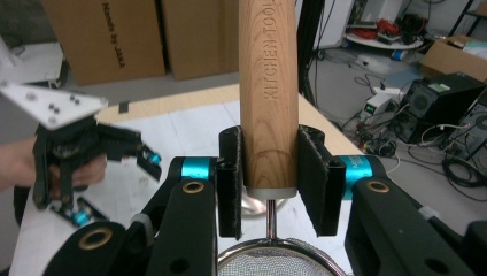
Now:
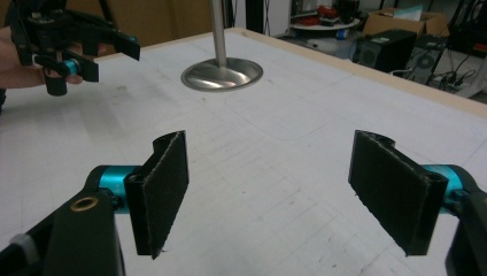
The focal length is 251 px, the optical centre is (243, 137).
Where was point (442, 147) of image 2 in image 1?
out of view
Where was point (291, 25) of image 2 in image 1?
[344, 35]
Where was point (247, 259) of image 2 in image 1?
out of view
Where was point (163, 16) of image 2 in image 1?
[213, 14]
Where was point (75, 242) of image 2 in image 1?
on the gripper
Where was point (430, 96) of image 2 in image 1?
out of view
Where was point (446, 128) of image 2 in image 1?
out of view
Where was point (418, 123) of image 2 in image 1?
out of view
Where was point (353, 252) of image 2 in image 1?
out of view
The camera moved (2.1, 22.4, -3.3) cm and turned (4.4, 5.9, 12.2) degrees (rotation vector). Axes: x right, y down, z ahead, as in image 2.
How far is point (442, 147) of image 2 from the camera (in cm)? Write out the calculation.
In image 1: out of view, so can't triangulate
Depth ~ 26.9 cm
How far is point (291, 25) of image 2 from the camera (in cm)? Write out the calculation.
In image 1: (344, 35)
Lens distortion: small
Without the rotation = (344, 35) rotated by (-4.4, -5.9, -12.2) degrees = (293, 44)
Shift in y = 44 - 25 = 19 px
Pixels from centre = 44 - 137 = -93 px
Depth = (focal length * move down - pixels from centre * move ahead) / shift = (251 * 22.4 - (-93) * (-3.3)) / 19 = (5622.4 - 306.9) / 19 = 5315.5 / 19 = 279.8 cm
